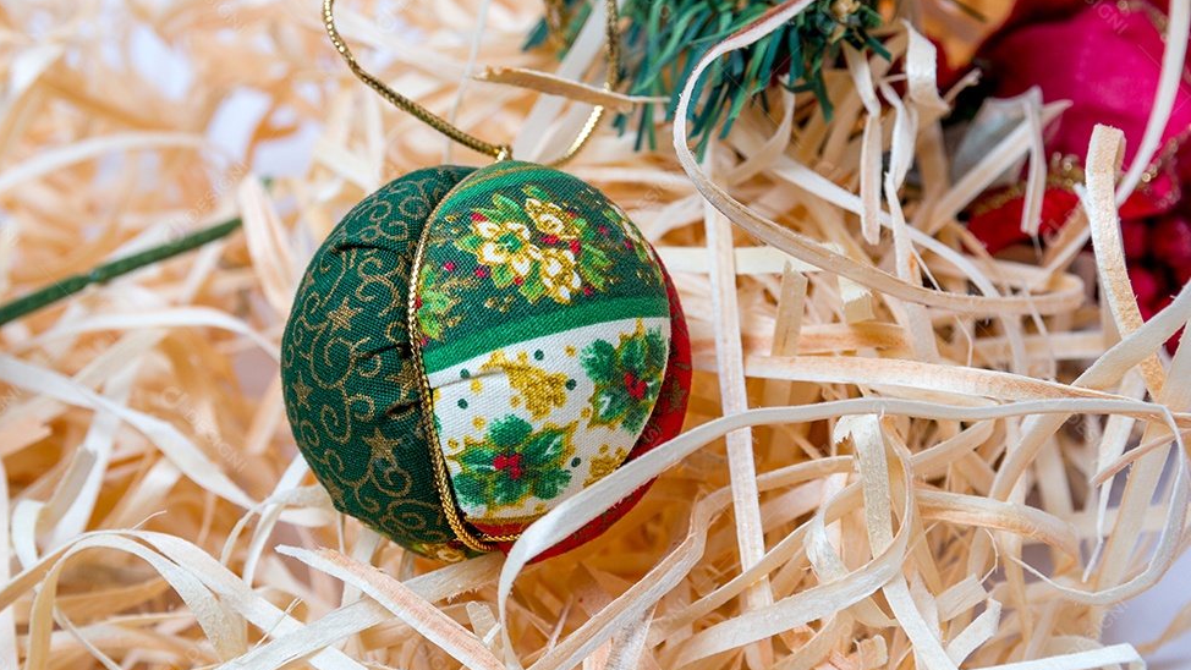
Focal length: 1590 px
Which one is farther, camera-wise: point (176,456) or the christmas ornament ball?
Point (176,456).
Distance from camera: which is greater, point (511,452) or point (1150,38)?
Point (1150,38).
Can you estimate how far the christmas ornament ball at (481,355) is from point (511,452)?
17 millimetres.
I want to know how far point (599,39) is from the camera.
339 millimetres.
